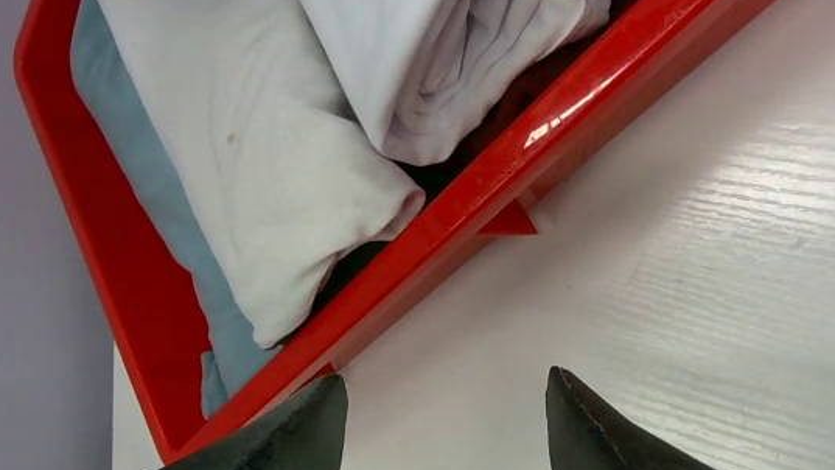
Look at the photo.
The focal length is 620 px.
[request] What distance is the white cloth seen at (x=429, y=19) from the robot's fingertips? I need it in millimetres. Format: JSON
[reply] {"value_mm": 98}
